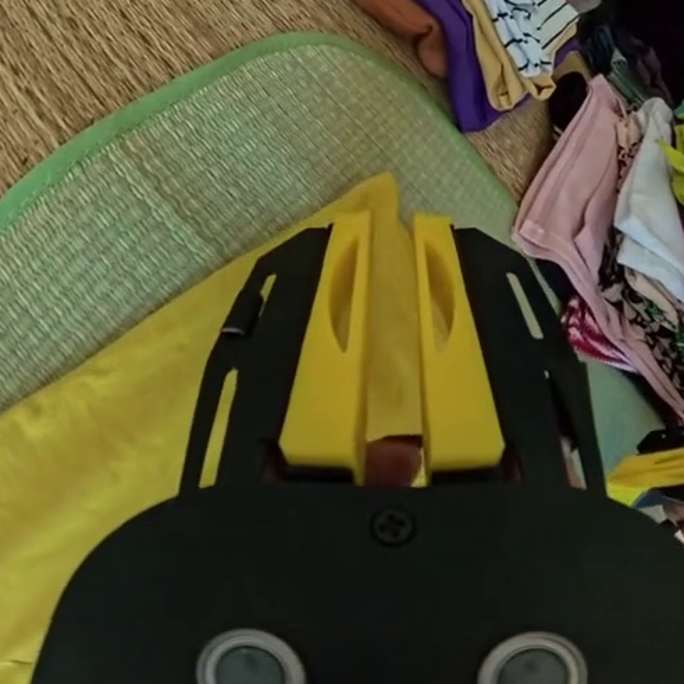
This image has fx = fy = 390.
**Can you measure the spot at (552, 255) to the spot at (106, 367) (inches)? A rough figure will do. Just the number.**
17

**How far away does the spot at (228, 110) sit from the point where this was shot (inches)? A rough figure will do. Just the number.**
10

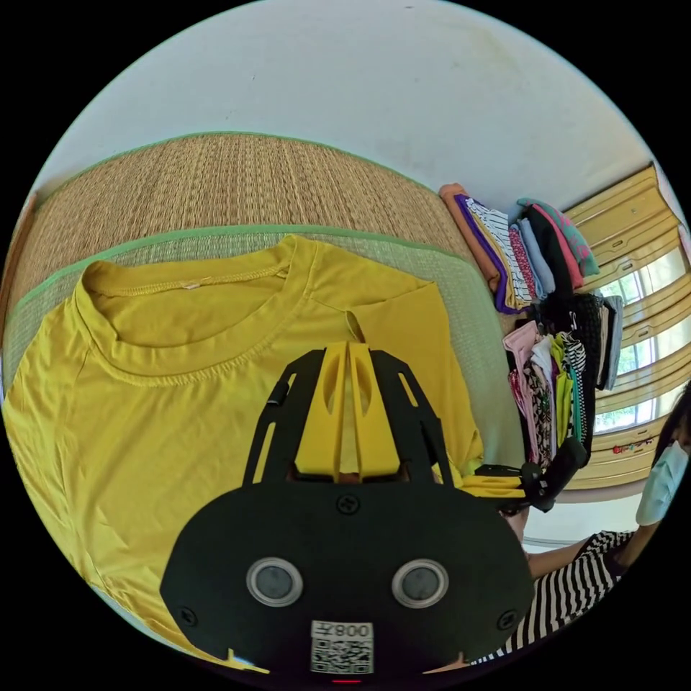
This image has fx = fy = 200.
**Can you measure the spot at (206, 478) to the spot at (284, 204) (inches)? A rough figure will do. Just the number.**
17

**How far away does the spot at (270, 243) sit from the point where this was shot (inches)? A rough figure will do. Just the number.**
11

